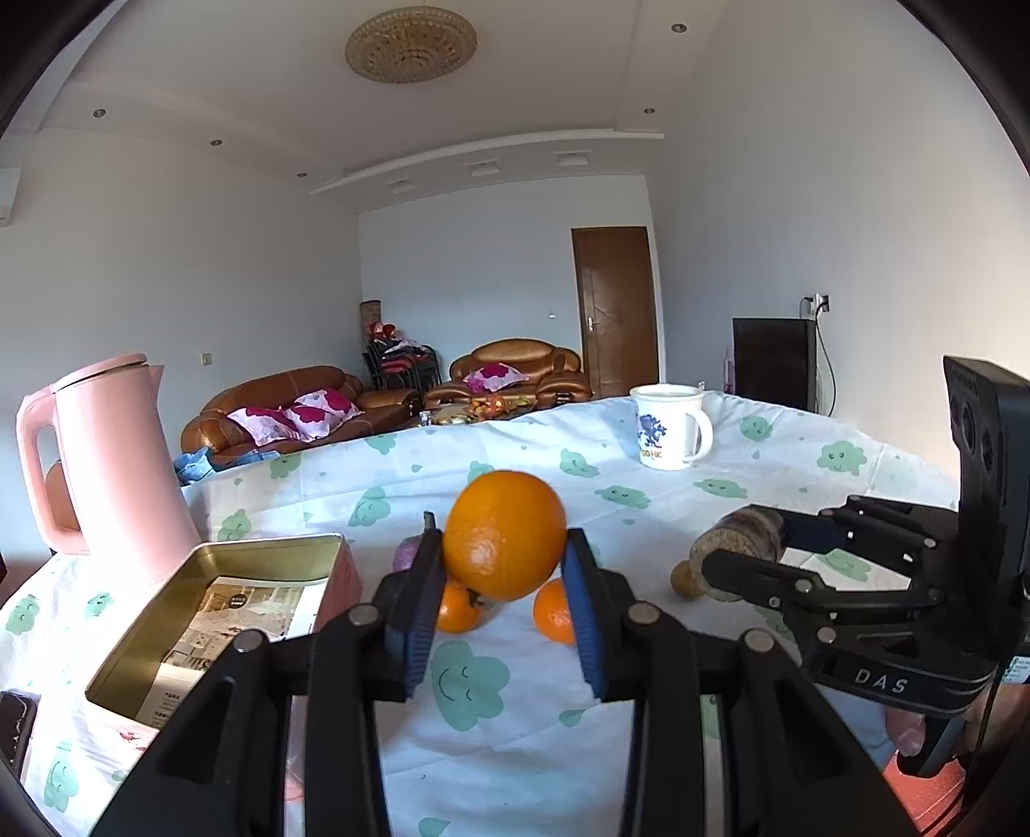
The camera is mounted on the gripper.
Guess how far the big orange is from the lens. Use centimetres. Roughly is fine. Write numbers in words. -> ten centimetres
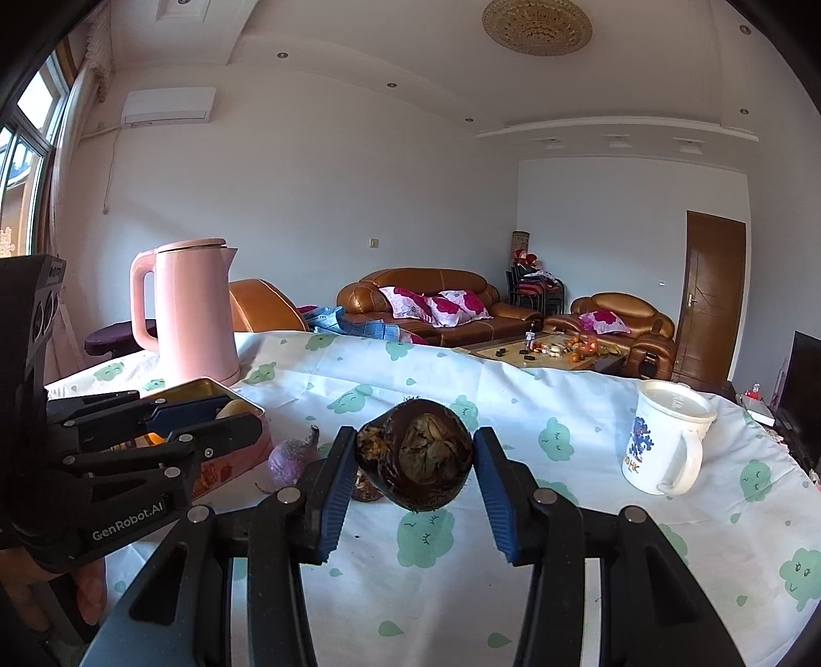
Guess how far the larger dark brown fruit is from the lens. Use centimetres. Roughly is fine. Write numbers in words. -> ten centimetres
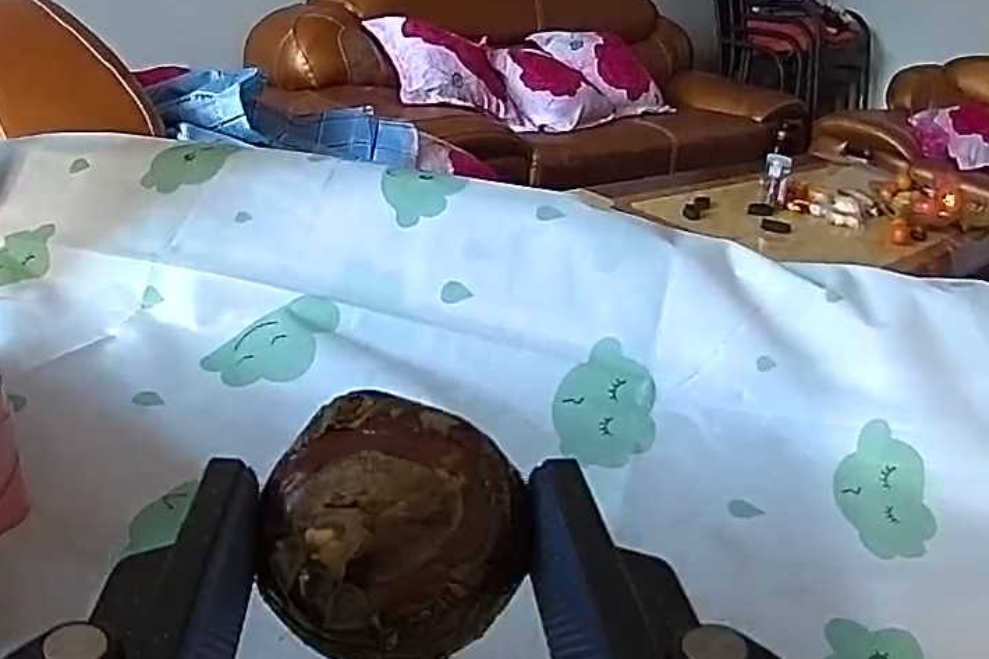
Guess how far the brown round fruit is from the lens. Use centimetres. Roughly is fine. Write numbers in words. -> ten centimetres
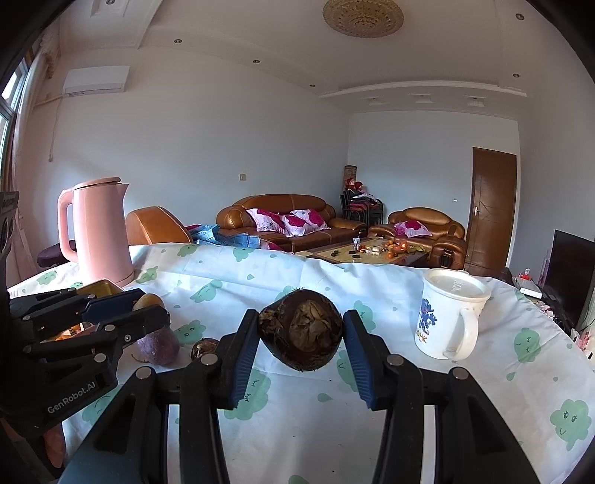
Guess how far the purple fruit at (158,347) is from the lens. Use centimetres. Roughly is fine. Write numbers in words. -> nineteen centimetres
